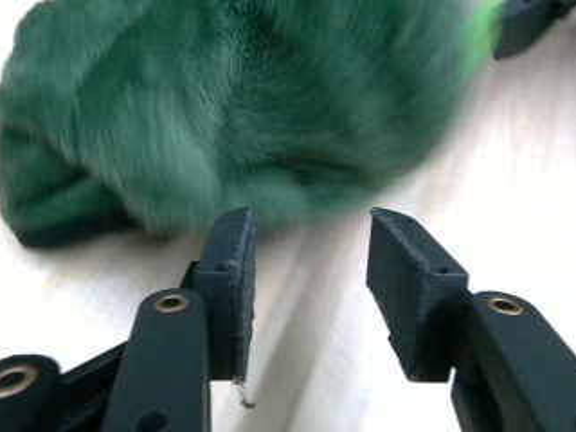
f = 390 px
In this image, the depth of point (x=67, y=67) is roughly 0.124m.
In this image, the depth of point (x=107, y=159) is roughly 0.126m.
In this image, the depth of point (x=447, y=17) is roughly 0.114m.
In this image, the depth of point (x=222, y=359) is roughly 0.076m.
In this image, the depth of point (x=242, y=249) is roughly 0.082m.
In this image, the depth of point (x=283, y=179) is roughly 0.142m.
